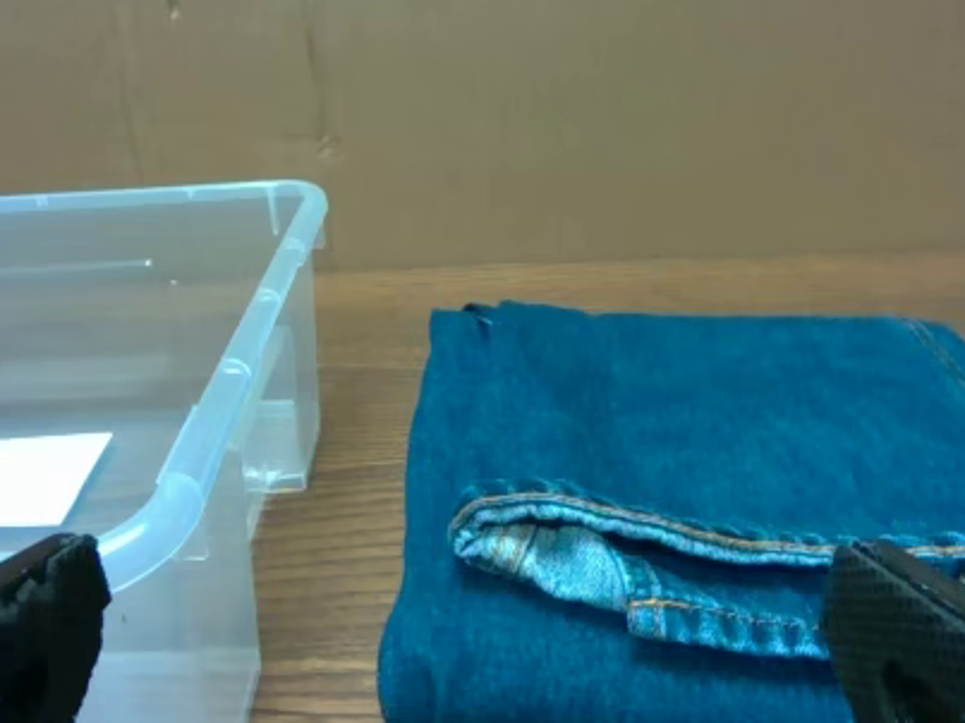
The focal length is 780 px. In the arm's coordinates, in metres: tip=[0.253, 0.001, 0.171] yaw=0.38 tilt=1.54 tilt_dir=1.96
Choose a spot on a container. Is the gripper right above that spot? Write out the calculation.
Container: at (82, 312)
Going straight down, the gripper lands: below the image
Error right in the image ≈ -0.221 m
Error up in the image ≈ 0.309 m
Image right, in the arm's axes = (cos(yaw), sin(yaw)) = (cos(0.38), sin(0.38)) = (0.929, 0.371)
Image up, in the arm's axes = (-sin(yaw), cos(yaw)) = (-0.371, 0.929)
Move = error right × image right + error up × image up = -0.221 × (0.929, 0.371) + 0.309 × (-0.371, 0.929) = (-0.320, 0.205) m
New position = tip + move = (0.253, 0.001) + (-0.320, 0.205) = (-0.067, 0.206) m
Length of the move = √((-0.320)² + 0.205²) = 0.380 m
Lined up (within 0.02 m)? 0.380 ≥ 0.02, so no
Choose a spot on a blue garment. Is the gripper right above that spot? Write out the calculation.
Blue garment: at (657, 456)
Going straight down, the gripper lands: below the image
Error right in the image ≈ 0.075 m
Error up in the image ≈ 0.197 m
Image right, in the arm's axes = (cos(yaw), sin(yaw)) = (cos(0.38), sin(0.38)) = (0.929, 0.371)
Image up, in the arm's axes = (-sin(yaw), cos(yaw)) = (-0.371, 0.929)
Move = error right × image right + error up × image up = 0.075 × (0.929, 0.371) + 0.197 × (-0.371, 0.929) = (-0.003, 0.211) m
New position = tip + move = (0.253, 0.001) + (-0.003, 0.211) = (0.250, 0.212) m
Length of the move = √((-0.003)² + 0.211²) = 0.211 m
Lined up (within 0.02 m)? 0.211 ≥ 0.02, so no
